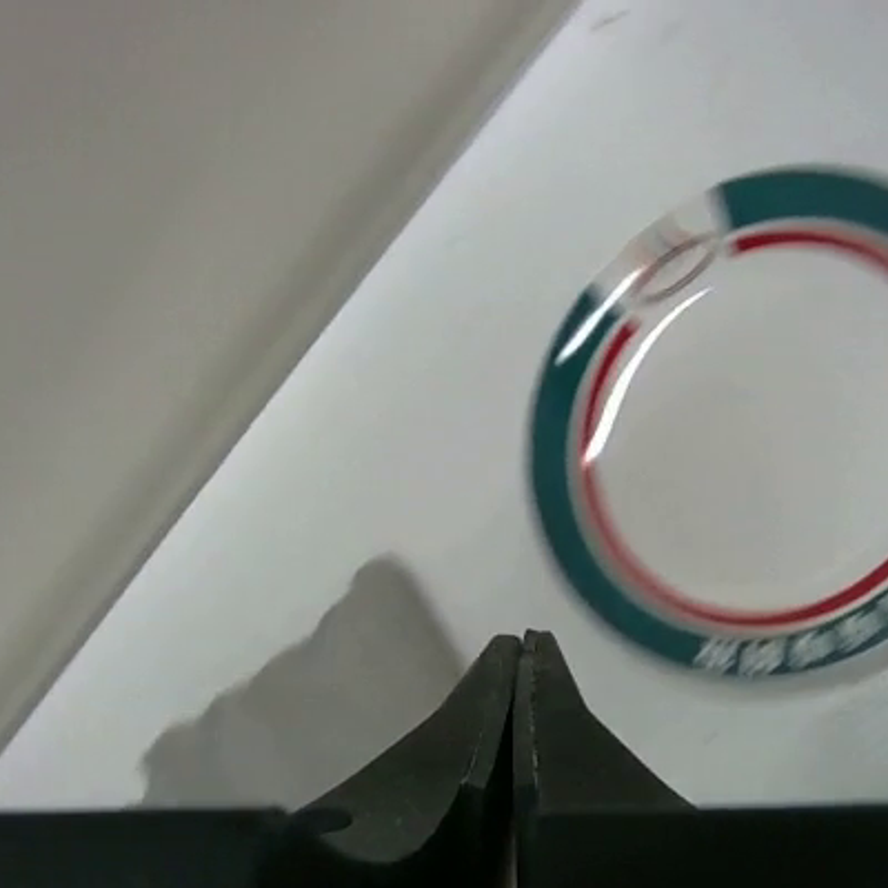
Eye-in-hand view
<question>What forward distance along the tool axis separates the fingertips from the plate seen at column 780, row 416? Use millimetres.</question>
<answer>Close to 176 mm.</answer>
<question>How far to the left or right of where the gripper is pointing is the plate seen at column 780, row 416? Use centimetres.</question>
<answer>Maybe 9.4 cm to the right.</answer>
